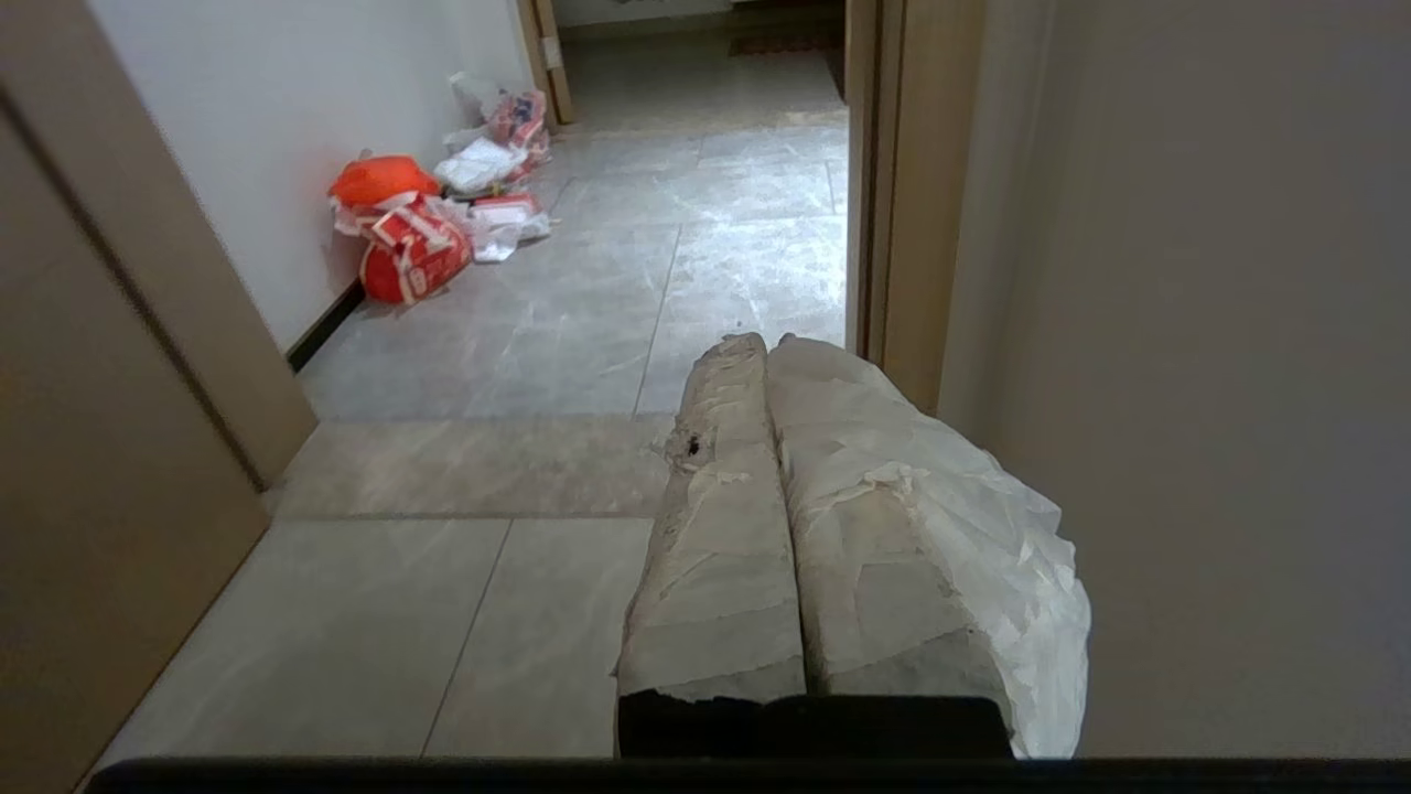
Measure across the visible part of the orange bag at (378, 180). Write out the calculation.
Actual size ≈ 20.2 cm
Edges: (330, 188), (425, 173)
Apparent size = sqrt((425 - 330)^2 + (188 - 173)^2) = 96 px
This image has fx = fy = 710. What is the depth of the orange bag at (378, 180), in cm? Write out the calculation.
Depth = focal length * actual size / apparent size = 710 * 20.2 / 96 = 149.4 cm
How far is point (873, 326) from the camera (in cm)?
87.1
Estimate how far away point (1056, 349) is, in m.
0.661
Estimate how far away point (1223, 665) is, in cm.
43.6
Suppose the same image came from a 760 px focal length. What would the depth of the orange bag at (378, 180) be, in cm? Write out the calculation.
Depth = focal length * actual size / apparent size = 760 * 20.2 / 96 = 159.9 cm
